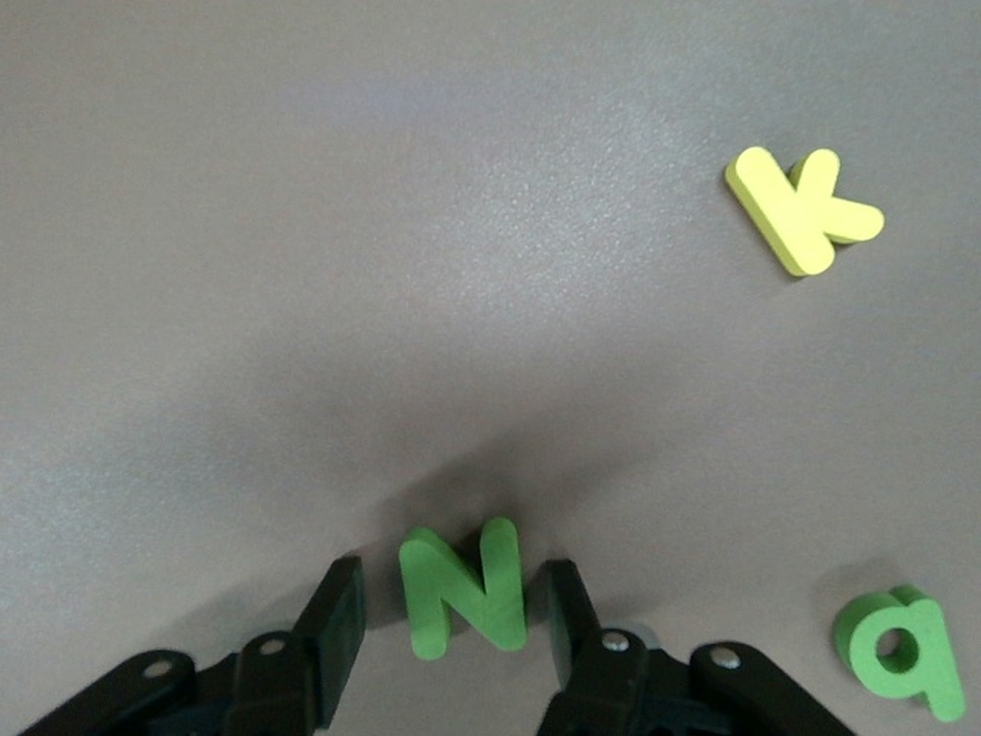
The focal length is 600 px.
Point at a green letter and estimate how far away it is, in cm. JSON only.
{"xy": [437, 581], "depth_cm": 14.6}
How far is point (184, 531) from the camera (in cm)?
15.3
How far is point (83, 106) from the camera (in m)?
0.14
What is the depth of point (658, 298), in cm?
14.5
